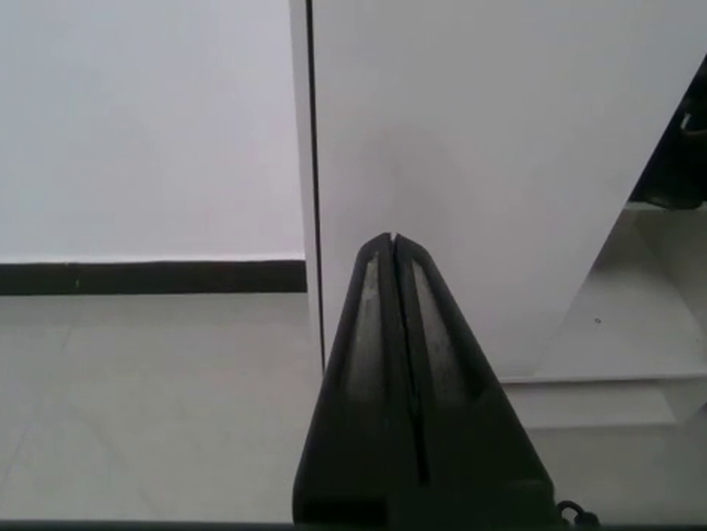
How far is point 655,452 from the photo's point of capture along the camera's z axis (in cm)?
52.5

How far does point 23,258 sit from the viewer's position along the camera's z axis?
578 mm

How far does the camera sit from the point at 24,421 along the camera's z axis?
51.9 centimetres

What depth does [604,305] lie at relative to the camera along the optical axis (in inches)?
19.84

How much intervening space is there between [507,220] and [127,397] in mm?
455

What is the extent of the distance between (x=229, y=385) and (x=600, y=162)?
17.25 inches

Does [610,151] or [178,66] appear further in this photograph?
[178,66]

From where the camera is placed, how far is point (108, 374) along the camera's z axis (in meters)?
0.553

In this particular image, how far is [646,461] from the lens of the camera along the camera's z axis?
51.9 cm

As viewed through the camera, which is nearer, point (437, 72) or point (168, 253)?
point (437, 72)

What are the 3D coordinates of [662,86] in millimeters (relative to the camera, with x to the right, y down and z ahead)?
(156, -90, 244)

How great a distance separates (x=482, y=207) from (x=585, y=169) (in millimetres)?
61

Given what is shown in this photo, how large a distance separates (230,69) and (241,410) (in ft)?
1.146

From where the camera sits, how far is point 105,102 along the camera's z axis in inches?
18.07

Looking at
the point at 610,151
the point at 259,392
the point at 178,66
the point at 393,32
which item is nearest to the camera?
the point at 393,32

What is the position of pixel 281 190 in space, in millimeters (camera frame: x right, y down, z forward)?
(-79, -81, 533)

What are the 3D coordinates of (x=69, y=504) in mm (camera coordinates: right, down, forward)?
(-280, 235, 468)

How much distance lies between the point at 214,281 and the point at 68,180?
0.195 metres

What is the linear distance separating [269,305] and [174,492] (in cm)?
23.5

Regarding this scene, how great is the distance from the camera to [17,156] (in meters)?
0.493

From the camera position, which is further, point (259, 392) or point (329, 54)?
point (259, 392)

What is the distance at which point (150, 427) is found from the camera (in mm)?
518

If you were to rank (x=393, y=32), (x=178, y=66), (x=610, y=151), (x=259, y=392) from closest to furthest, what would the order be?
(x=393, y=32) → (x=610, y=151) → (x=178, y=66) → (x=259, y=392)
